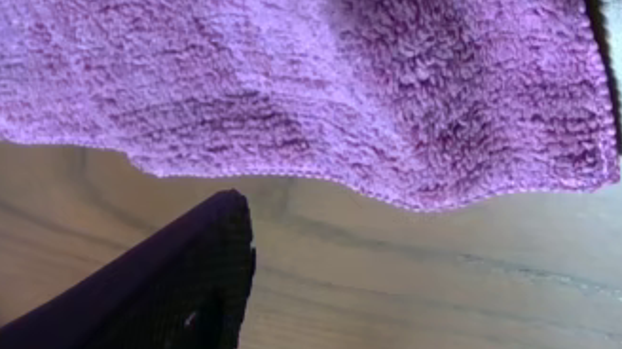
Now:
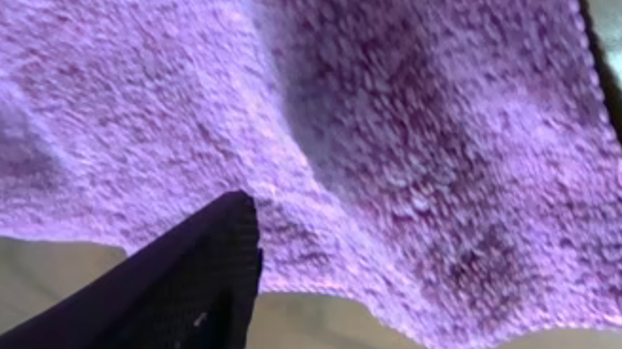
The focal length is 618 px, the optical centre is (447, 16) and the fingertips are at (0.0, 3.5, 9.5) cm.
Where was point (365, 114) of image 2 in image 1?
out of view
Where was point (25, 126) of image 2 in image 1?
[26, 10]
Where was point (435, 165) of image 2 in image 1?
[437, 42]
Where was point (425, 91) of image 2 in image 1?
out of view
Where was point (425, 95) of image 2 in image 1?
out of view
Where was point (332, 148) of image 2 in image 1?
[358, 19]
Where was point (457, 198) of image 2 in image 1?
[452, 73]
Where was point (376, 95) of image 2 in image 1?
out of view
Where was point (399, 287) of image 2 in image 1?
[390, 152]
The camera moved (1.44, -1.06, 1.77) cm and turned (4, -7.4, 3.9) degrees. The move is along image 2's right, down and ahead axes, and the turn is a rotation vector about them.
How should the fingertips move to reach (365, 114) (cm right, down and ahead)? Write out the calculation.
Match in image 1: out of view, so can't triangulate
Estimated depth ≈ 9.5 cm
Right of the camera = (x - centre x) · depth / focal length = (365 - 447) · 9.5 / 618 = -1.3 cm
Down from the camera = (y - centre y) · depth / focal length = (114 - 16) · 9.5 / 618 = 1.5 cm
Offset = (right, down, depth) - fingertips = (-1.3, 1.5, 9.5) - (0.0, 3.5, 9.5) = (-1.3, -2.0, 0.0) cm
If I closed now, would that point be between the fingertips? maybe
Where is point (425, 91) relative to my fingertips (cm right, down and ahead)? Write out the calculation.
Match in image 1: out of view, so can't triangulate
Estimated depth ≈ 9.6 cm
Right of the camera = (x - centre x) · depth / focal length = (425 - 447) · 9.6 / 618 = -0.3 cm
Down from the camera = (y - centre y) · depth / focal length = (91 - 16) · 9.6 / 618 = 1.2 cm
Offset = (right, down, depth) - fingertips = (-0.3, 1.2, 9.6) - (0.0, 3.5, 9.5) = (-0.3, -2.3, 0.1) cm
If I closed now, would that point be between the fingertips? no
